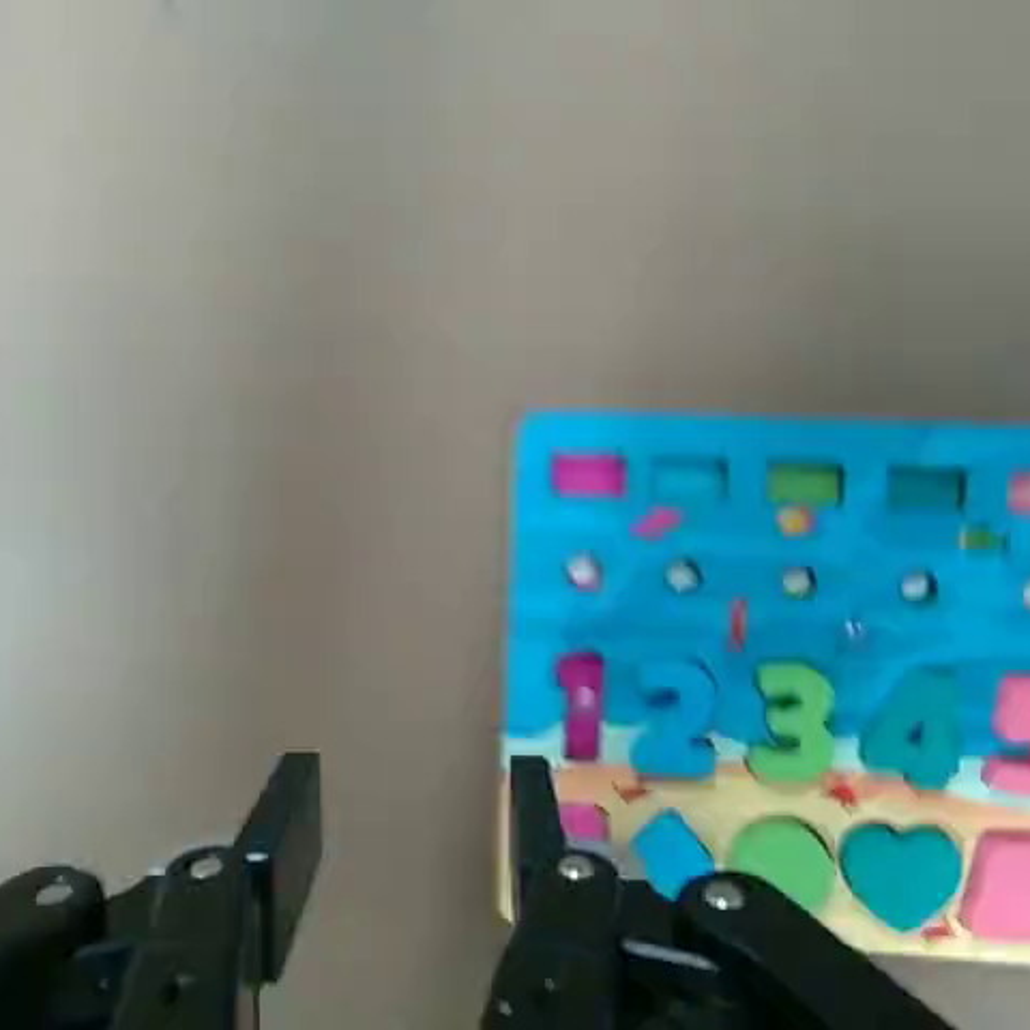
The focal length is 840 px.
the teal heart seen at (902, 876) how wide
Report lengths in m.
0.037 meters.
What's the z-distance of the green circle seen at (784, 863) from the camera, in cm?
27.9 centimeters.
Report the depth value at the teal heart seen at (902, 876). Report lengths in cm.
27.5 centimeters.
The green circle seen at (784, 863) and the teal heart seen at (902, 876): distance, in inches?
1.5 inches.
